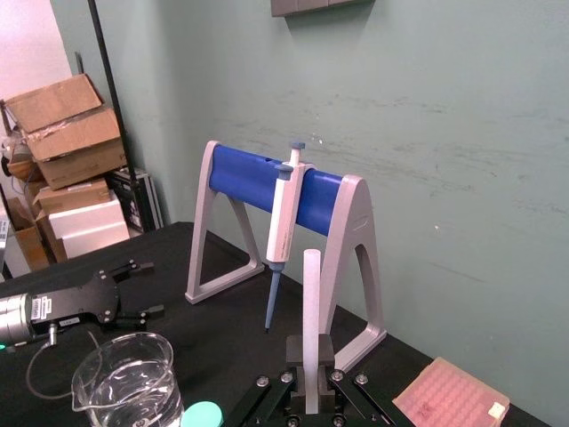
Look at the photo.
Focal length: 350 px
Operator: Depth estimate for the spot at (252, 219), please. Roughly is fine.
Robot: 118 cm.
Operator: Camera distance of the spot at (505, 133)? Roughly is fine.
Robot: 57 cm.
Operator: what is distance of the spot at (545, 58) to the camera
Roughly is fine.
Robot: 51 cm.
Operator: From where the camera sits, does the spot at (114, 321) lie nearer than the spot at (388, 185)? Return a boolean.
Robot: True
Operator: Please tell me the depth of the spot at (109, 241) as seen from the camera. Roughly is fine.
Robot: 170 cm.
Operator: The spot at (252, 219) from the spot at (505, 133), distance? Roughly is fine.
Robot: 79 cm.
